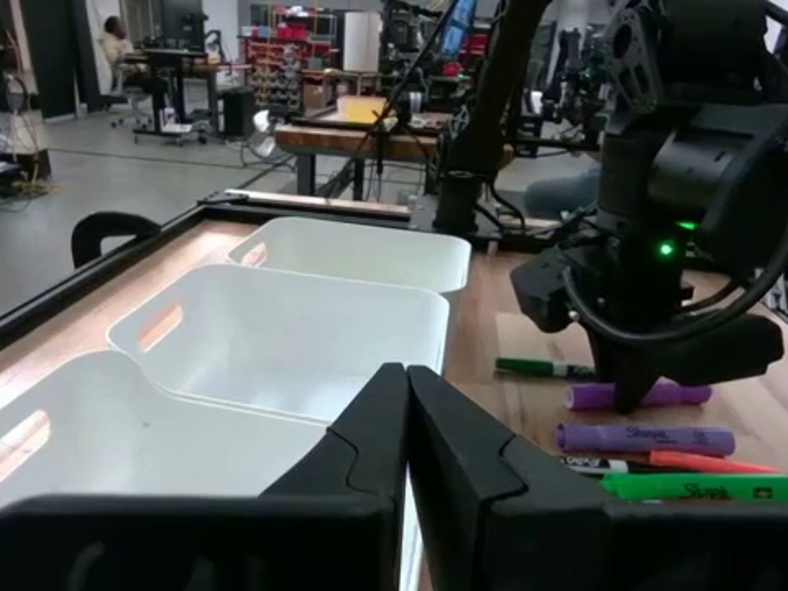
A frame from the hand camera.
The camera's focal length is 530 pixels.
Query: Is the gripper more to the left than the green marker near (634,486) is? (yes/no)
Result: yes
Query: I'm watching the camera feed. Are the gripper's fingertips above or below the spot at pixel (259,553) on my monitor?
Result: The gripper's fingertips appear above the spot at pixel (259,553) in the photo.
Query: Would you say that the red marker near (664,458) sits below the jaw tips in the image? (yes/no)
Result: Yes.
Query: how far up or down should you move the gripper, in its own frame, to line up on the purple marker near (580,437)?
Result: Move 15.1 cm down.
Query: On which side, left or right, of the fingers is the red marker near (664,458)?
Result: I'm going with right.
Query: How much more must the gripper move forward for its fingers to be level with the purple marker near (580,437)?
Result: About 20.4 cm along the axis.
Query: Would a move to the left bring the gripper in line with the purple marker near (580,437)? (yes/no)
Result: no
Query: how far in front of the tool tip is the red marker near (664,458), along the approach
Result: Approx. 19.0 cm.
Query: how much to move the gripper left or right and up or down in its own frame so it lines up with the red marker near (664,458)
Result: Shift 18.2 cm right and 15.8 cm down.
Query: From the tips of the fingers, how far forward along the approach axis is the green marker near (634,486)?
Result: It's 16.0 cm.
